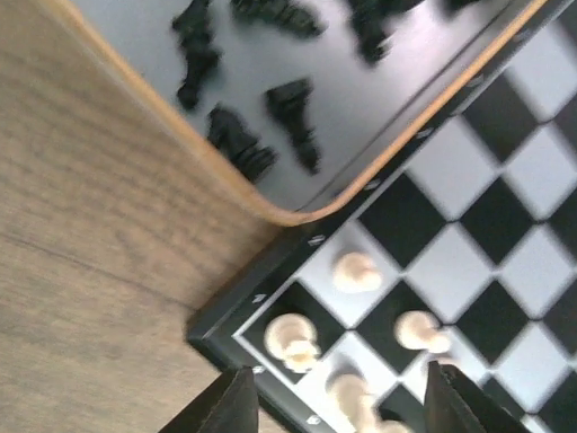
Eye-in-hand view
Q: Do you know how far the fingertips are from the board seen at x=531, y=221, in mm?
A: I'd put it at 142 millimeters.
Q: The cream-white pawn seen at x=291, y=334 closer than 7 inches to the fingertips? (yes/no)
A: yes
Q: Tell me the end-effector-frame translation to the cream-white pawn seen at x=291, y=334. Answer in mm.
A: Go 19 millimeters left, 34 millimeters down and 63 millimeters forward.
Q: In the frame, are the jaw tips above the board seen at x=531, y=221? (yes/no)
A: No.
